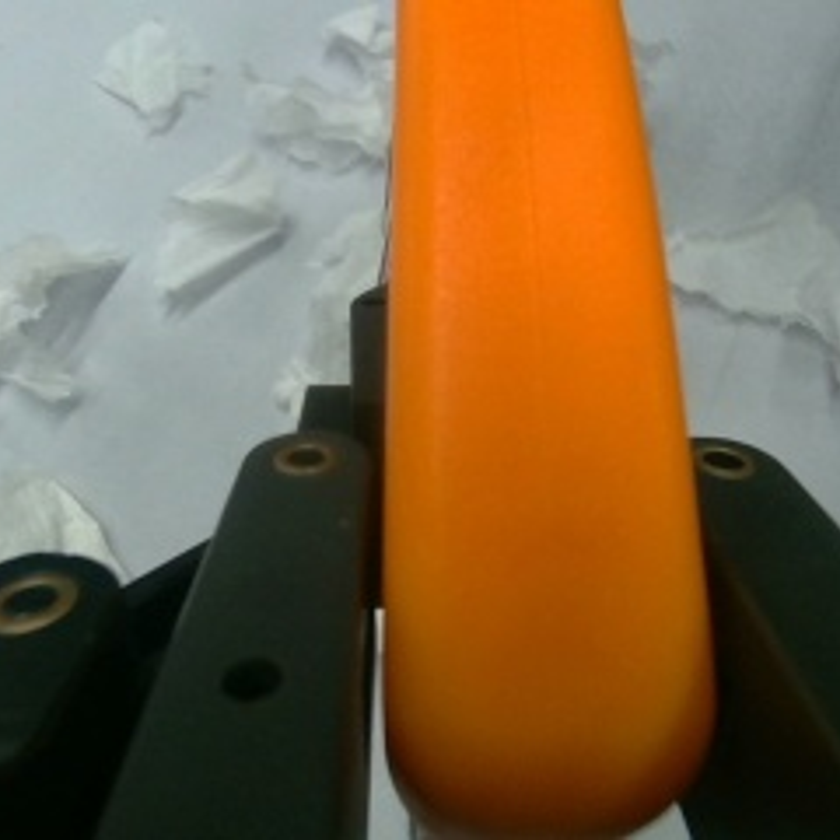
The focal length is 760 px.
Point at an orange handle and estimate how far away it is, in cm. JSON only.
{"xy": [547, 649], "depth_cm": 6.4}
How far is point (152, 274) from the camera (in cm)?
23.8
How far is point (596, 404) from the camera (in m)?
0.073
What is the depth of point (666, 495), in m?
0.070
